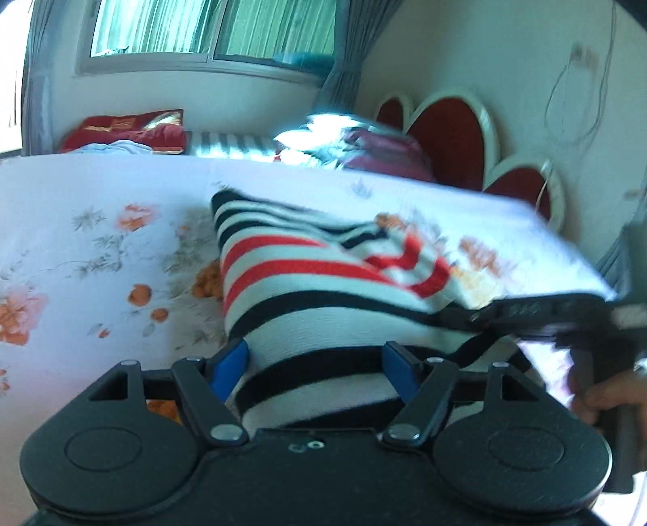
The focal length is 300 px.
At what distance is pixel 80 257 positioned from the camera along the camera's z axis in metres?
0.231

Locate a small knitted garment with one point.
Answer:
(303, 275)

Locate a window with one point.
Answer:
[201, 28]

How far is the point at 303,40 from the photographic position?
165.7 centimetres

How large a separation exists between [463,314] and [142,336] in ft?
0.785

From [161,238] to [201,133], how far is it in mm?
1562

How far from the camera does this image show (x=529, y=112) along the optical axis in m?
0.905

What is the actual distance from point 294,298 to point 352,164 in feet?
2.975

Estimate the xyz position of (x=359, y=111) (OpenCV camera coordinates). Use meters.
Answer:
(0.295, -1.109, 1.830)

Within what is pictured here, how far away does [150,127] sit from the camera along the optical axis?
1174 mm

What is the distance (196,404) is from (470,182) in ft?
4.719

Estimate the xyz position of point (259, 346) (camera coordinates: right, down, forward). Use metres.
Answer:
(-0.028, 0.036, 0.146)

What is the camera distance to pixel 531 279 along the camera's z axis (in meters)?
0.447

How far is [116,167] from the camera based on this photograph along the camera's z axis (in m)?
0.388

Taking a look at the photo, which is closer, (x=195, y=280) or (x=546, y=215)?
(x=195, y=280)

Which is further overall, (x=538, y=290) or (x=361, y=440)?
(x=538, y=290)

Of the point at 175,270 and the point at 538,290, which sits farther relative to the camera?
the point at 538,290

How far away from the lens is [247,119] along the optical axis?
5.383 ft

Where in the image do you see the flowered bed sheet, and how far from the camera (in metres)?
[101,242], 0.256 metres

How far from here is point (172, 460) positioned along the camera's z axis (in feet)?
0.156
